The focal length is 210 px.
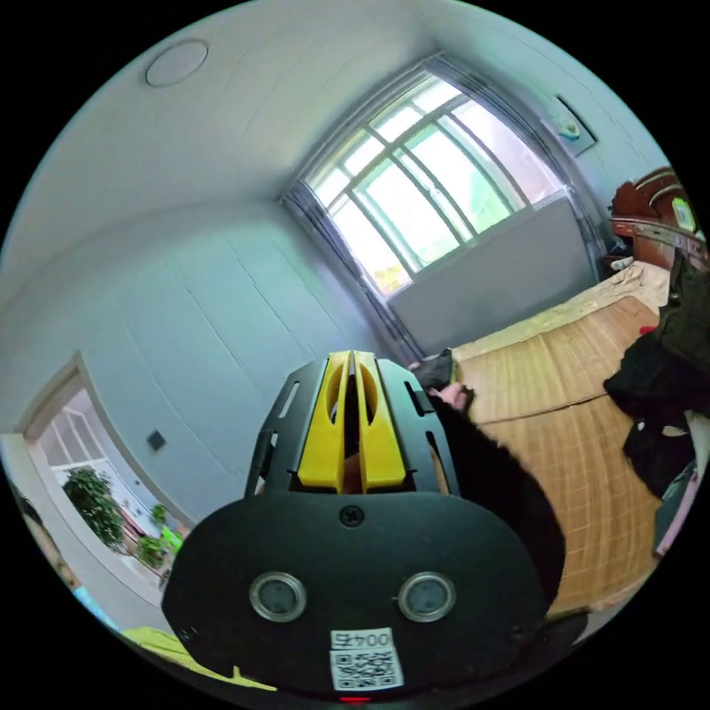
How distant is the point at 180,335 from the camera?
1136 millimetres

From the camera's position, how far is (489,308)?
187.2cm

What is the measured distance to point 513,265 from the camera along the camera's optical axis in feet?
5.060

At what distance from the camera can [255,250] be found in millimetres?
1814

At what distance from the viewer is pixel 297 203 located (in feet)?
7.574

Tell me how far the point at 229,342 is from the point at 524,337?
2.075 m

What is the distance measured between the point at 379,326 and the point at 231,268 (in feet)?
5.989

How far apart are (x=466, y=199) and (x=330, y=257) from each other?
1761 millimetres

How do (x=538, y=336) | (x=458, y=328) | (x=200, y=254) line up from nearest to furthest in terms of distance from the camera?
(x=538, y=336), (x=200, y=254), (x=458, y=328)

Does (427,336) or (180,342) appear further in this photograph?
(427,336)

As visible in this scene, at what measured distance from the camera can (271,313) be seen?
1716mm

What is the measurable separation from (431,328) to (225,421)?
7.411 feet

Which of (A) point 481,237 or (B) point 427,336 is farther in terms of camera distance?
(B) point 427,336

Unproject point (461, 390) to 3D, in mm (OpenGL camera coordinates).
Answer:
(547, -145, -994)

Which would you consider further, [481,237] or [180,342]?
[481,237]

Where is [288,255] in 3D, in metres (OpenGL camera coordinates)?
(-0.759, 1.201, -2.094)

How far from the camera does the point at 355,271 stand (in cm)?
244.7

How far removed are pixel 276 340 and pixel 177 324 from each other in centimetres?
80.5

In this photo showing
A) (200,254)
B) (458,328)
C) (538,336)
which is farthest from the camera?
(458,328)

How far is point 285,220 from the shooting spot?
2.271 metres

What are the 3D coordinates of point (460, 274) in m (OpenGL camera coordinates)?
(1.092, 0.920, -1.899)

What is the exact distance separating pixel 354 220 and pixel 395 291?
1.050 meters

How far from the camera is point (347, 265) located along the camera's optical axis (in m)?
2.451
